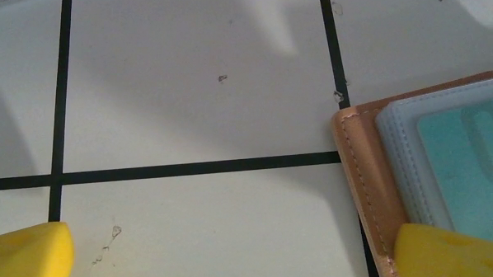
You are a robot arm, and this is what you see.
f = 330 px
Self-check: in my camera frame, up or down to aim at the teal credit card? Up
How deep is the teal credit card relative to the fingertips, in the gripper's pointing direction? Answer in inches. About 0.7 in
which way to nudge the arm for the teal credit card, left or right Right
